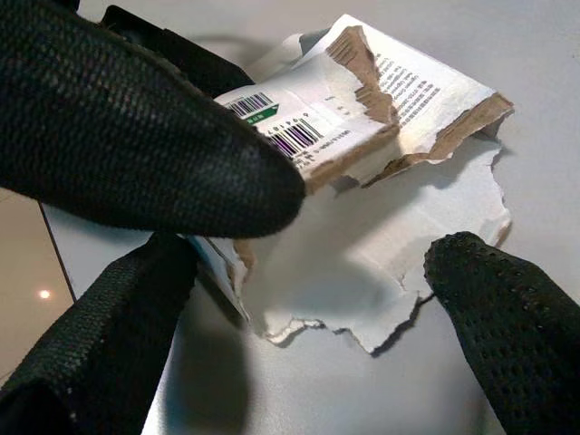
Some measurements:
Report the depth difference of point (423, 269) with respect to point (241, 234). In inches, please. Reply in plain English.

That's about 1.5 inches.

Tell me the distance from the viewpoint to point (331, 43). In inches, please. Reply in plain English.

The depth is 5.4 inches.

I'd like to know the distance between point (423, 269) and point (72, 197). In inches, please. Reply in plain English.

About 3.4 inches, straight-line.

What's the camera-distance offset of point (429, 254) beyond point (72, 197)? In inches, please. Reply in plain English.

Roughly 1.7 inches.

is the camera less than 5 inches away from point (198, 371)

Yes.

How far from the camera would you say point (418, 105) is? In inches, please. Reply in plain English.

About 4.7 inches from the camera.

How far are point (241, 234) and point (198, 371) from each other? In inches, please. Reply in plain English.

2.0 inches or so.

